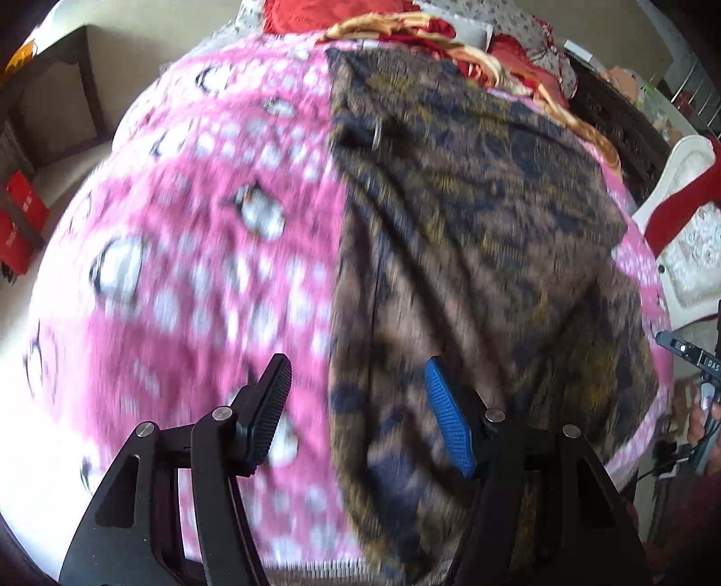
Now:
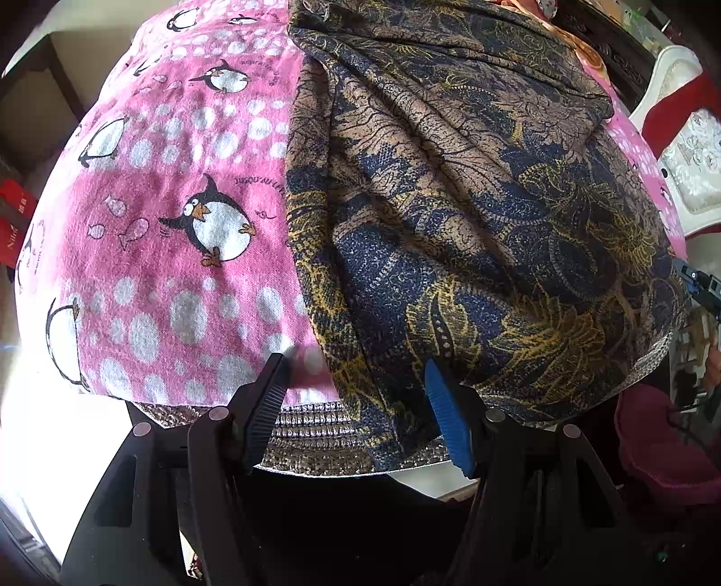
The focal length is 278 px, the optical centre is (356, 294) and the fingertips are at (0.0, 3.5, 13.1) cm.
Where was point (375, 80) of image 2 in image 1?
[416, 256]
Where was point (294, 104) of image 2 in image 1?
[337, 284]
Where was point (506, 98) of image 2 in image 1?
[536, 260]
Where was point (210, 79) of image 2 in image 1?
[241, 207]
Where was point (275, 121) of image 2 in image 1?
[317, 299]
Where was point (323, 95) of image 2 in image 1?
[365, 276]
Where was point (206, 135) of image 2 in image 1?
[240, 304]
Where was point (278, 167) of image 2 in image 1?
[321, 368]
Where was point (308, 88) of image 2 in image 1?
[351, 261]
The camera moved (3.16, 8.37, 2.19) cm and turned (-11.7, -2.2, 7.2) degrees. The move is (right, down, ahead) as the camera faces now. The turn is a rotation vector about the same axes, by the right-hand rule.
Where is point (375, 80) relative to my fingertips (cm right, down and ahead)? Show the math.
Match in image 1: (416, 256)
Lens distortion: too large to triangulate
Estimated depth ≈ 15.7 cm
Right of the camera ≈ 1.3 cm
Down from the camera ≈ -15.5 cm
From the fingertips = (right, down, depth) - fingertips = (1.3, -15.5, 15.7) - (0.0, 3.5, 13.1) = (1.3, -19.0, 2.6) cm
Is that point where the fingertips would close? no
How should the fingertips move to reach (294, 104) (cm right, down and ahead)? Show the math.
Match in image 1: (337, 284)
Lens distortion: too large to triangulate
Estimated depth ≈ 14.7 cm
Right of the camera ≈ -4.1 cm
Down from the camera ≈ -12.4 cm
From the fingertips = (right, down, depth) - fingertips = (-4.1, -12.4, 14.7) - (0.0, 3.5, 13.1) = (-4.1, -15.9, 1.6) cm
Is that point where the fingertips would close? no
